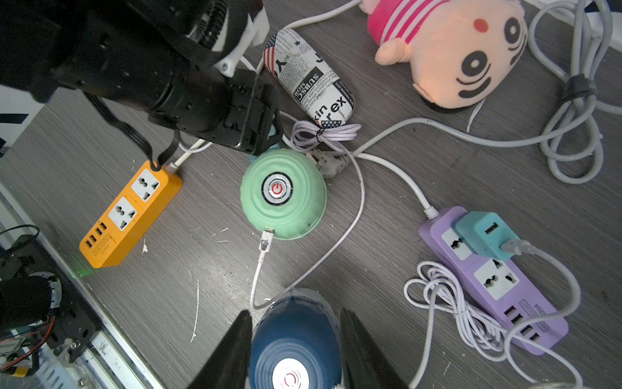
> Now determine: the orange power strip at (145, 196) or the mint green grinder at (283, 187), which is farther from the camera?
The orange power strip
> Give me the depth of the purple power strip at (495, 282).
Approx. 23.6 centimeters
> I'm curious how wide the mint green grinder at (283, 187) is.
Approx. 8.0 centimeters
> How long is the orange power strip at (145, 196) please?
Approx. 16.2 centimeters
